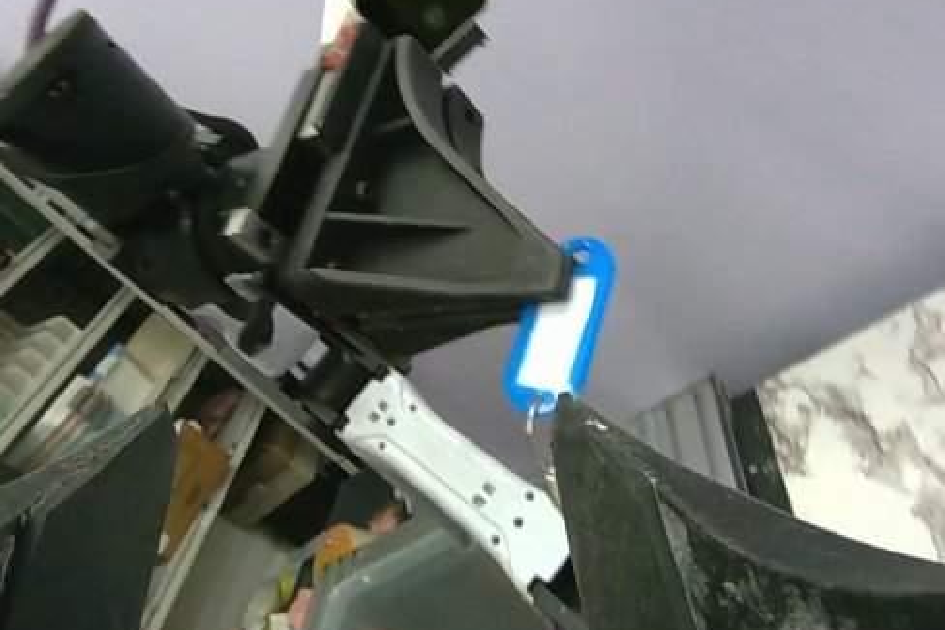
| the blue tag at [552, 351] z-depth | 18.3 cm |
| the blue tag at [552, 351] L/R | Right |
